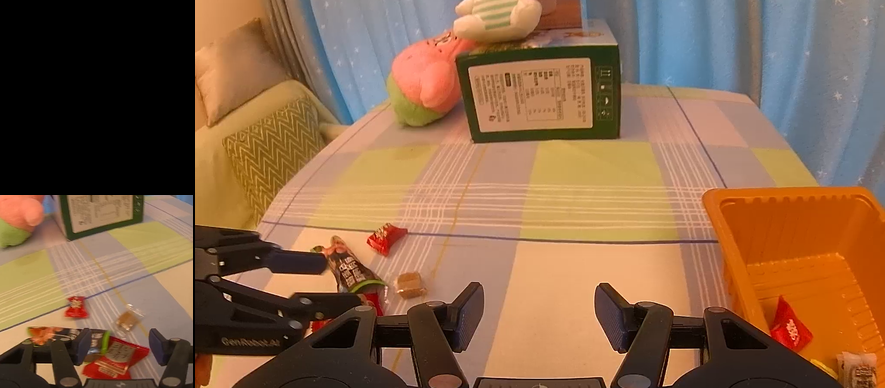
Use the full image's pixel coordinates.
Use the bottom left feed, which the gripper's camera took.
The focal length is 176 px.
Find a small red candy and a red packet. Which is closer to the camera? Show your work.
Small red candy: at (75, 307), depth ~ 23.2 cm
Red packet: at (118, 359), depth ~ 16.1 cm
Compare the depths: 16.1 < 23.2
Closer to the camera: red packet
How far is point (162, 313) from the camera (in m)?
0.243
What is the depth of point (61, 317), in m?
0.236
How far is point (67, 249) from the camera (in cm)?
35.2
